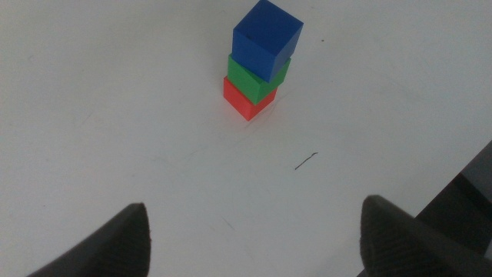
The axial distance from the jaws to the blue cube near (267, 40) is 23.9 cm.
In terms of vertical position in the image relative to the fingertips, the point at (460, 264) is further down.
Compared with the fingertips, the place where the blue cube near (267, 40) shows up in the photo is higher.
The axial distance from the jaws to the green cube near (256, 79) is 25.1 cm.
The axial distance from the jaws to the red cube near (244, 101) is 29.2 cm.
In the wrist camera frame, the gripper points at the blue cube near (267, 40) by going up.
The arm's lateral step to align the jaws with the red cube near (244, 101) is 0.5 cm to the left.
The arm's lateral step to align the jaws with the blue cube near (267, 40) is 1.6 cm to the right.
